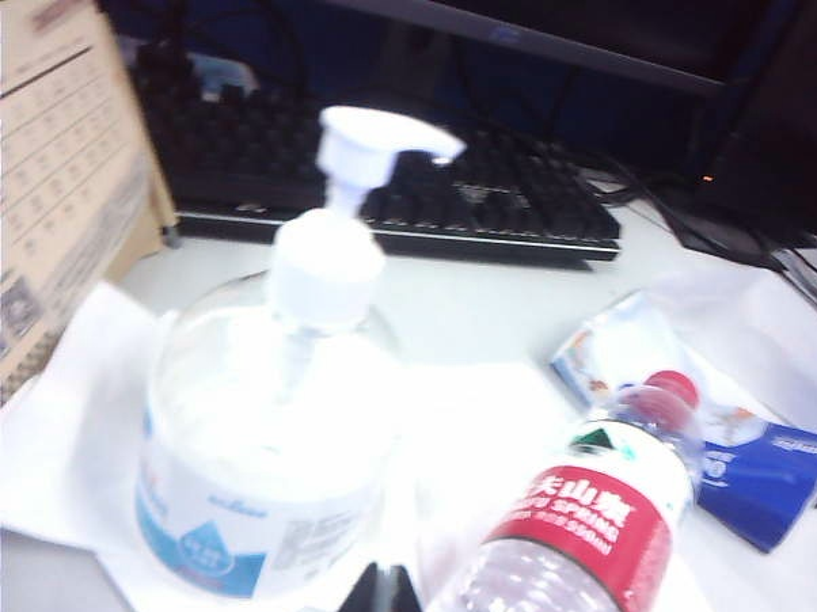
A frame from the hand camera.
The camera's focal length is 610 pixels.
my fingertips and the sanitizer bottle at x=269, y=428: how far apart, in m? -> about 0.090 m
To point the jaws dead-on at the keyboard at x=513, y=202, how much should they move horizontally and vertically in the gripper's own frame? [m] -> right 0.058 m, then down 0.069 m
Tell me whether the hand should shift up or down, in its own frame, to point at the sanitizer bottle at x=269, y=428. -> down
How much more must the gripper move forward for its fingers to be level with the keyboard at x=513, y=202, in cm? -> about 40.4 cm
